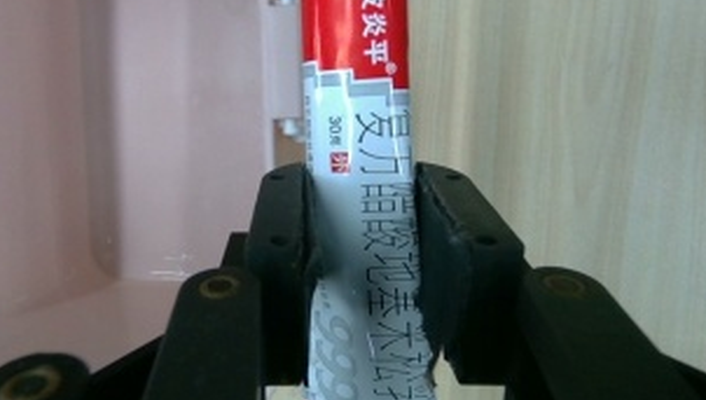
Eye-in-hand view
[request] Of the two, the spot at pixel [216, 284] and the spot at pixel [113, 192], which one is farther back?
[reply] The spot at pixel [113, 192].
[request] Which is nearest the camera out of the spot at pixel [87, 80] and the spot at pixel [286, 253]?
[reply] The spot at pixel [286, 253].
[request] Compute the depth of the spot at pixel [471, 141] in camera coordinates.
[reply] About 10 in.
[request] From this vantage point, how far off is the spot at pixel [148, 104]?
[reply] About 11 in.
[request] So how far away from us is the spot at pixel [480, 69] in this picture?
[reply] About 10 in.
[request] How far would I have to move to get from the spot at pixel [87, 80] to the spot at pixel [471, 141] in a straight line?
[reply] About 9 in.
